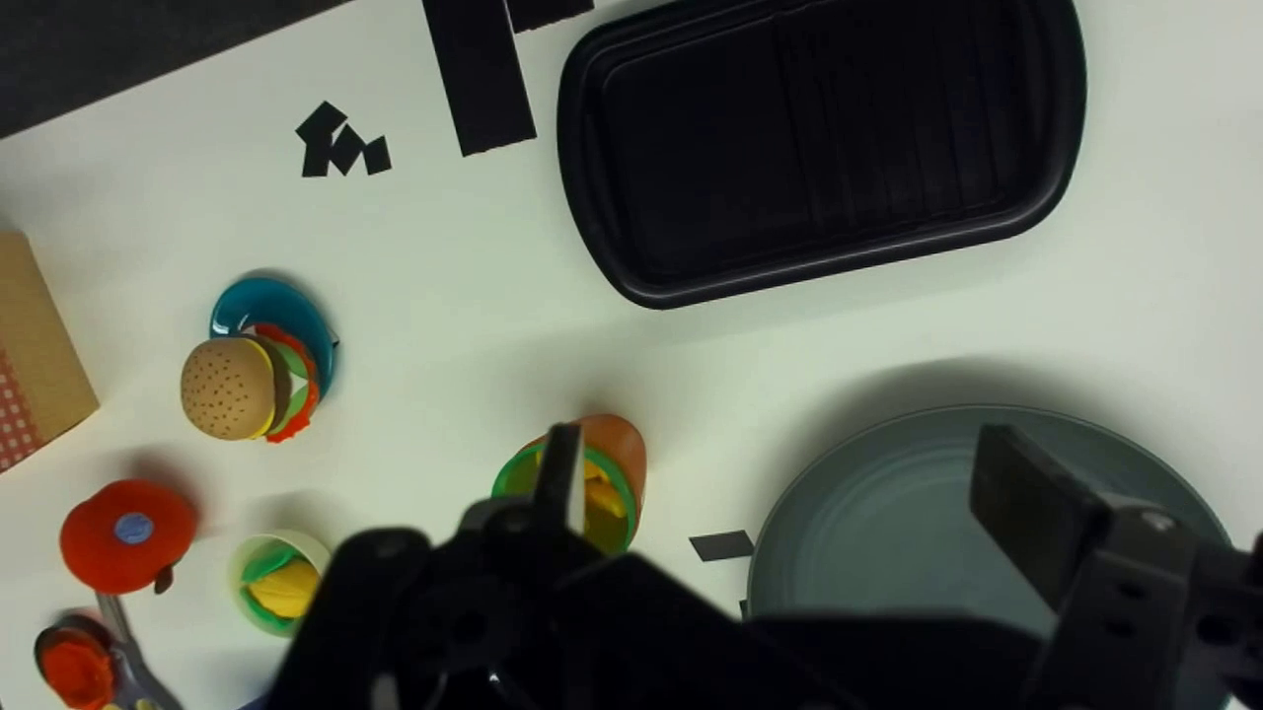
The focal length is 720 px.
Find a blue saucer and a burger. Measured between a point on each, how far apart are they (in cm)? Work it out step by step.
Blue saucer: pixel (260, 299), depth ≈ 48.5 cm
Burger: pixel (252, 376), depth ≈ 44.1 cm
Difference in the image plane ≈ 5.3 cm
Depth difference = 48.5 − 44.1 = 4.4 cm
Total distance = √(difference in the image plane² + depth difference²) = √(5.3² + 4.4²) = 6.9 cm
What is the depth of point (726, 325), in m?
0.42
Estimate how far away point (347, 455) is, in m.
0.51
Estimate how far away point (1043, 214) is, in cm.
34.7
